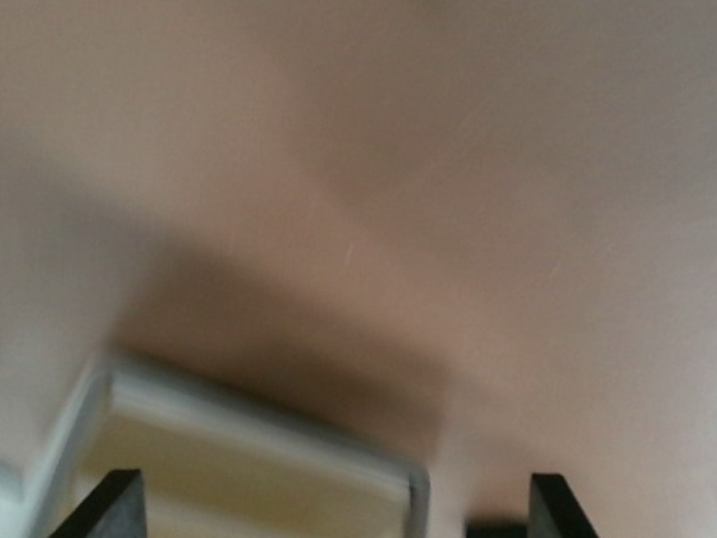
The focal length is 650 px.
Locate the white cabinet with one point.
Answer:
(256,506)

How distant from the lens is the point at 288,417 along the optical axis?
0.502 metres

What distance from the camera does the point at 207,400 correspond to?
47.4cm

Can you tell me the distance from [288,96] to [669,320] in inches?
8.20

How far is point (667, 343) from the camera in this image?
0.326 metres

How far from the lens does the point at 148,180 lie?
29.8cm

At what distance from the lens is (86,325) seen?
1.444 feet

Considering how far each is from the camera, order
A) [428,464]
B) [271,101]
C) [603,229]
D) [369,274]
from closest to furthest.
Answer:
[271,101] < [603,229] < [369,274] < [428,464]

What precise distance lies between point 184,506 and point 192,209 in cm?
23.4

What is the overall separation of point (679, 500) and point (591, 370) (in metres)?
0.220

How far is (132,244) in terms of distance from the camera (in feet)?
1.133

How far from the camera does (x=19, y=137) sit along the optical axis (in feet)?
0.954

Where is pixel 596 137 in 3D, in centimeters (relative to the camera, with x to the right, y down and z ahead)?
(8.5, -4.7, 22.8)

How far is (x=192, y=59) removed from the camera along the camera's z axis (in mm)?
235

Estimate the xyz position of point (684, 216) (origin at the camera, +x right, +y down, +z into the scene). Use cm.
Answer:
(12.8, -2.1, 25.1)

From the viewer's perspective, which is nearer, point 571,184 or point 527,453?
point 571,184

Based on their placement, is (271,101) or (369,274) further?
(369,274)
